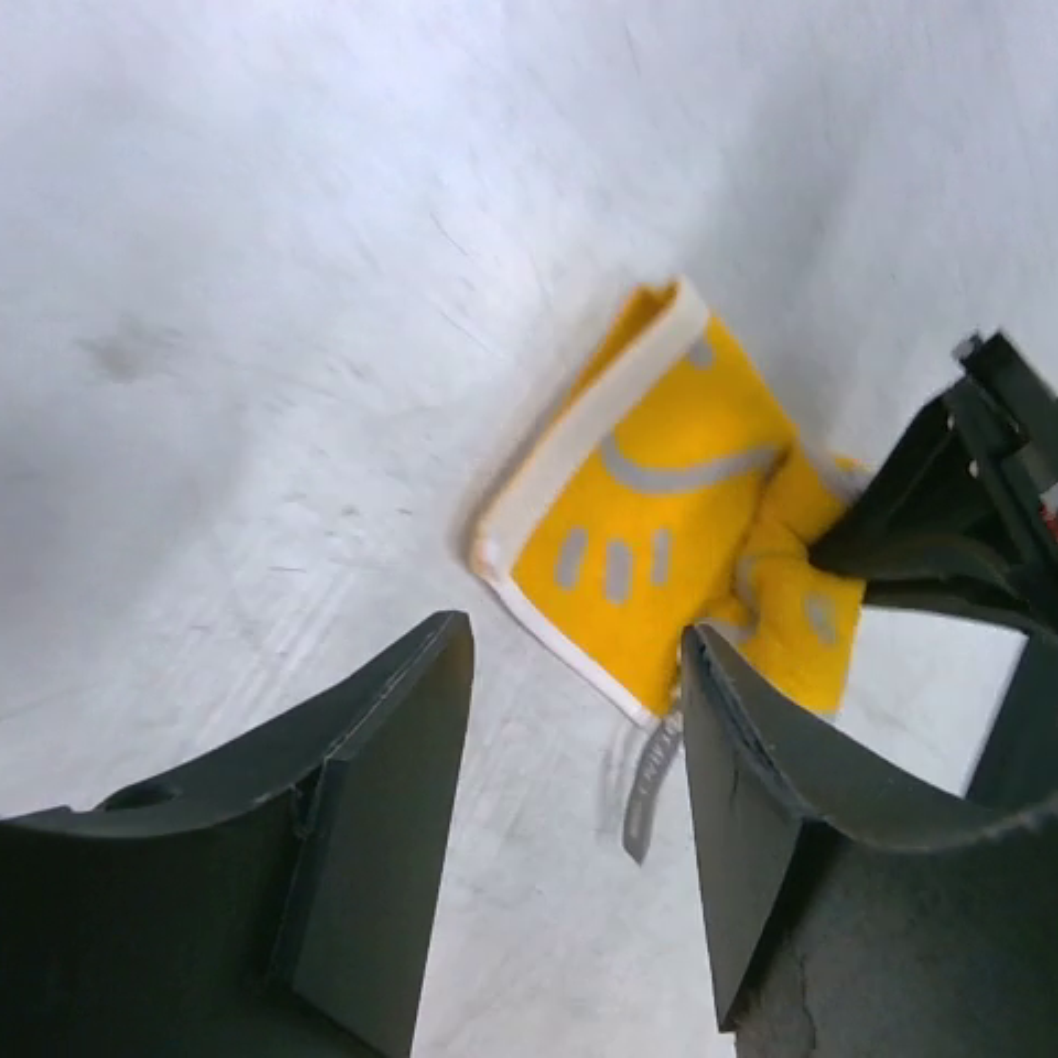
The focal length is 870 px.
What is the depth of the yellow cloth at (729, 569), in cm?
31.1
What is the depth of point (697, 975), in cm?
35.4
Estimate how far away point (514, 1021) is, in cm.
29.8
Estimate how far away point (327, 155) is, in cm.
22.7
